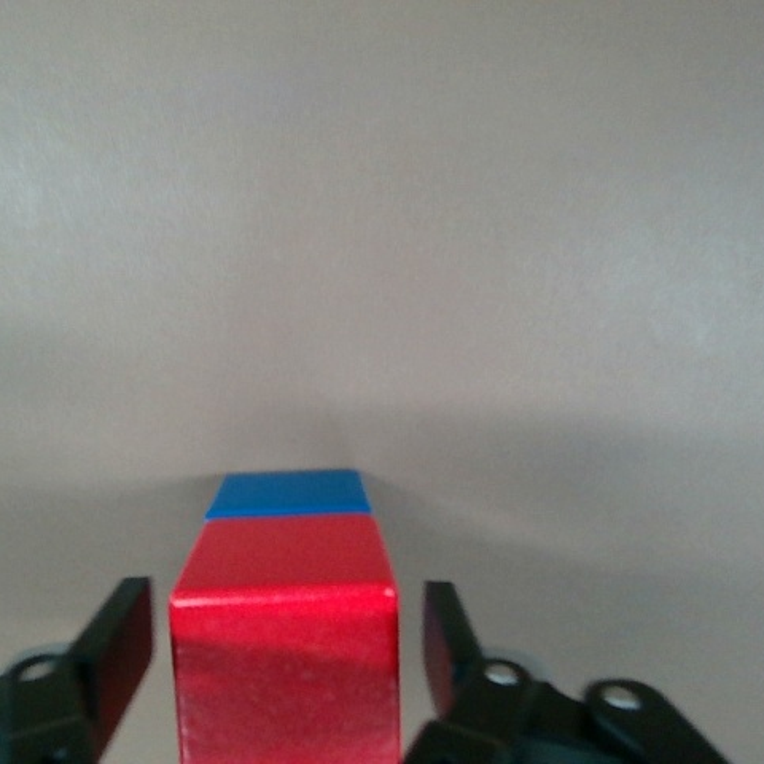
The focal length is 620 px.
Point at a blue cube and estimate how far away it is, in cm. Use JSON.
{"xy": [290, 495], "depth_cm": 19.2}
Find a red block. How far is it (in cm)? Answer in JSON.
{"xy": [284, 629], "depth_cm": 12.9}
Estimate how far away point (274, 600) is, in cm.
12.8
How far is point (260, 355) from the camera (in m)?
0.217
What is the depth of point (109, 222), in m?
0.210
